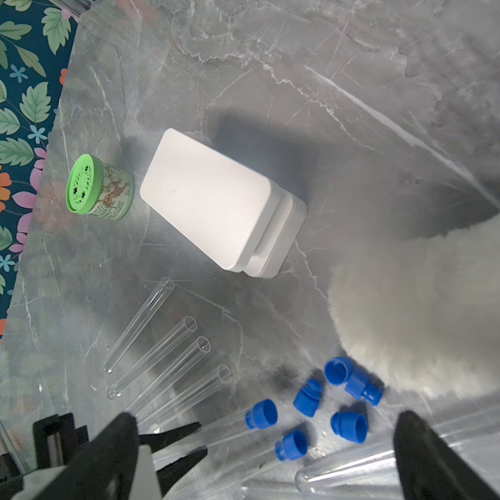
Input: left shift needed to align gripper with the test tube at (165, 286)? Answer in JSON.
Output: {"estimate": true}
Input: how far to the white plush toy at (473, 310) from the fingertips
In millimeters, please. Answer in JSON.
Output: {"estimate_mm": 87}
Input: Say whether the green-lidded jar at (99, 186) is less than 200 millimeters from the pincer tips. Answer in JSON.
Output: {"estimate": false}
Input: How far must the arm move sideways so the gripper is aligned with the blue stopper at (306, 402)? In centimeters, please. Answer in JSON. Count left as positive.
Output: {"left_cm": -3.2}
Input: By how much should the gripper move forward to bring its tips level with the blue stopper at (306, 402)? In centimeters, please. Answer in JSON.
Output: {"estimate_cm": 8.5}
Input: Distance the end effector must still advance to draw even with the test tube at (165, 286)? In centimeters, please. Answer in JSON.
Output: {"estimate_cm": 22.2}
